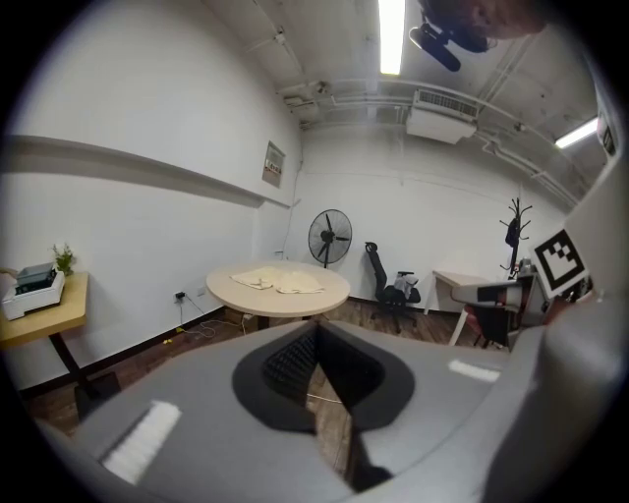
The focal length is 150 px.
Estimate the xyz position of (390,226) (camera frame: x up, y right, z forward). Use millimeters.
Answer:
(344, 1112, 2089)

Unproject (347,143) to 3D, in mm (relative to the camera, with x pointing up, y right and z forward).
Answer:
(1774, 510, 2155)

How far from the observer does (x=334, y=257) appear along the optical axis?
7.163 ft

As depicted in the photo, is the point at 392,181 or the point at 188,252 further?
the point at 392,181

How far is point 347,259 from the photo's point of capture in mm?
2328

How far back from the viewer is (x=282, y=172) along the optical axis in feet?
6.674

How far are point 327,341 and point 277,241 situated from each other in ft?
7.609

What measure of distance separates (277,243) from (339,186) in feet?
4.451

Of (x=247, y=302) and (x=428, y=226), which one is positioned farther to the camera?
(x=428, y=226)

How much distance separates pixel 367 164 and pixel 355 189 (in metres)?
0.459

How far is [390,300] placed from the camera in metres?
1.659

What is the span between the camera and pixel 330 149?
2246 mm

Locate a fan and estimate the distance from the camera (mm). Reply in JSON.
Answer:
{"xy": [329, 238], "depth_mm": 2029}

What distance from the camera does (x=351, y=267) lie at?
232.1 centimetres

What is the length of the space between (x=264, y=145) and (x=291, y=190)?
86.9cm

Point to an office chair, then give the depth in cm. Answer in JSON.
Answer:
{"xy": [380, 274], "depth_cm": 185.6}

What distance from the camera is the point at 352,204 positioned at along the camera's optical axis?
7.317ft

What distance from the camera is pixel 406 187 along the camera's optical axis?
1968 millimetres
